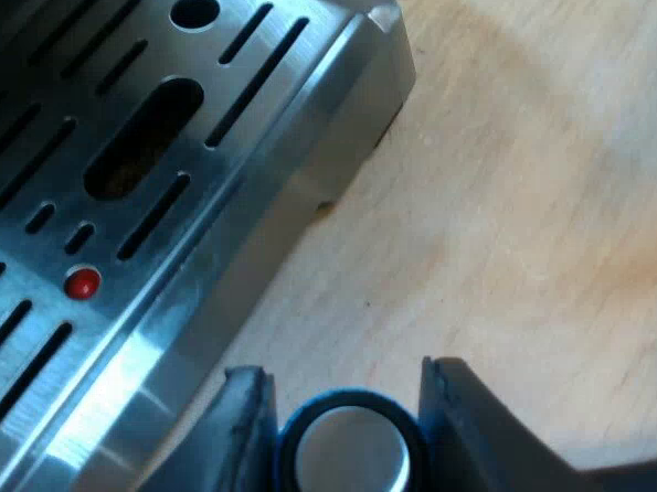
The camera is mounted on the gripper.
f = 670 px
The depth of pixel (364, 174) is 290 millimeters.
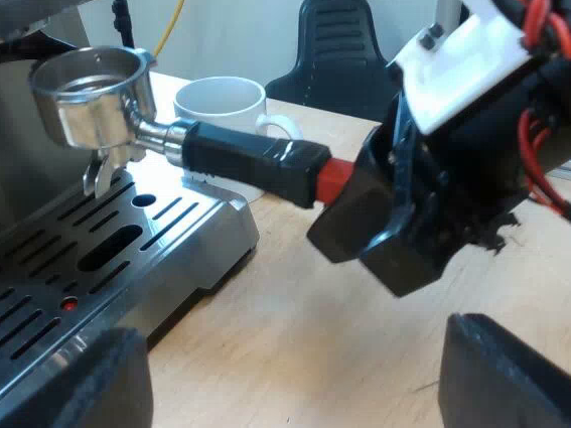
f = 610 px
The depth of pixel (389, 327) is 432 millimeters.
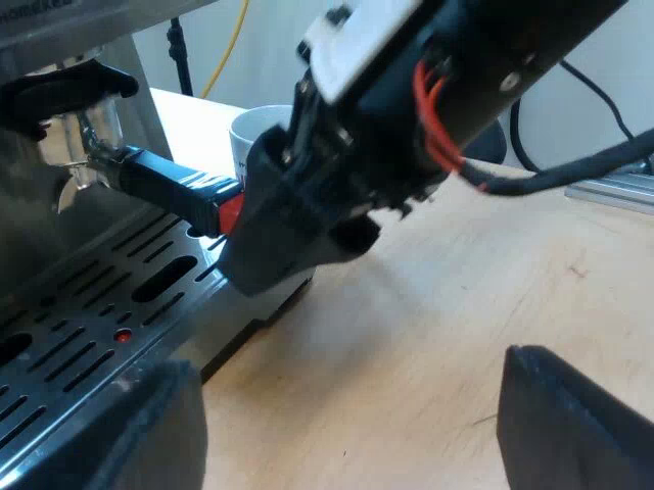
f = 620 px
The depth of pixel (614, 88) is 1270 millimeters.
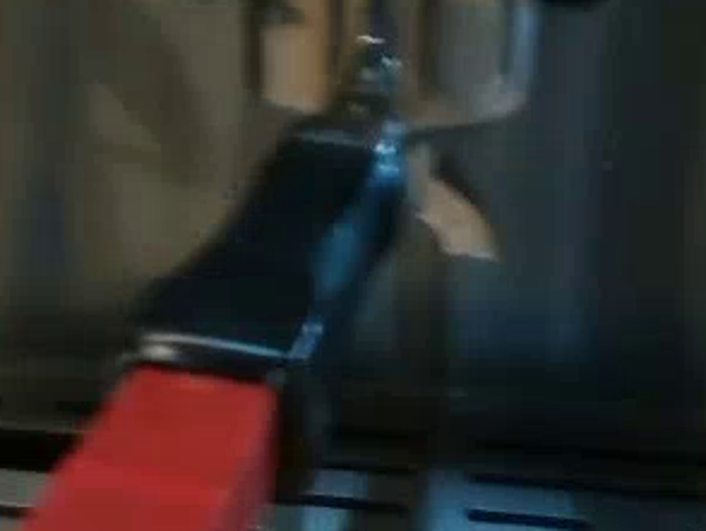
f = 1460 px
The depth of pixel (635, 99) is 345 millimeters.
